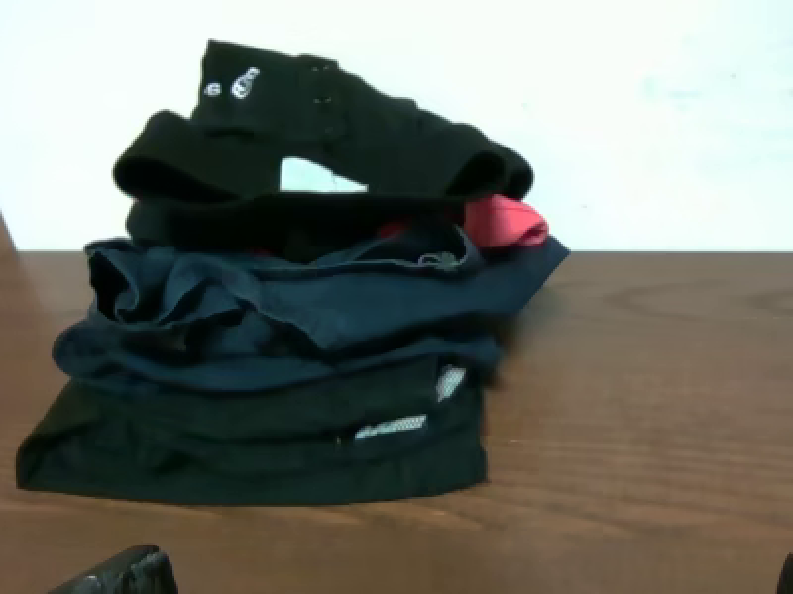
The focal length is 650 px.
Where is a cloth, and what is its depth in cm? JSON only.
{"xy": [288, 111], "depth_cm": 40.8}
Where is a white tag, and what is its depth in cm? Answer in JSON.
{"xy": [306, 179], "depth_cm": 34.8}
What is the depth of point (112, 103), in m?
0.570
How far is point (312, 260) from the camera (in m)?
0.355
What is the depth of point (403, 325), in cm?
34.9
